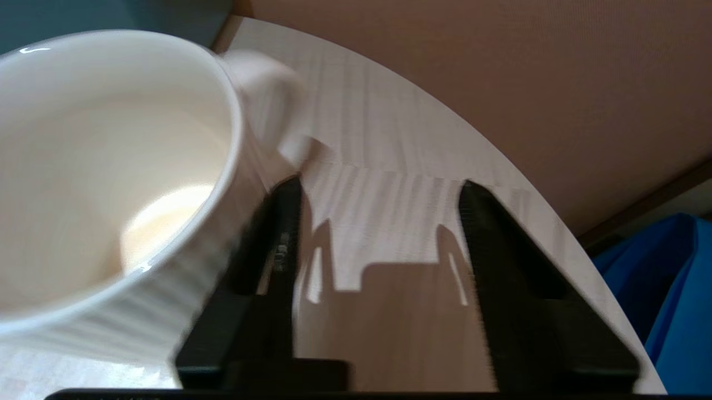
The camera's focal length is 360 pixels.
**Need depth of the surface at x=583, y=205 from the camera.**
Around 48.5 centimeters.

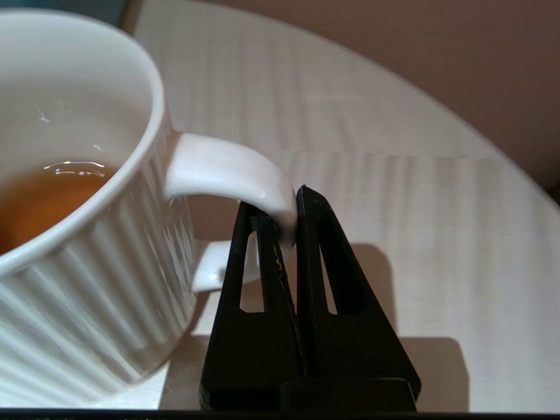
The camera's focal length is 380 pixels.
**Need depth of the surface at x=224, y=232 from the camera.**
Around 17.2 centimeters.

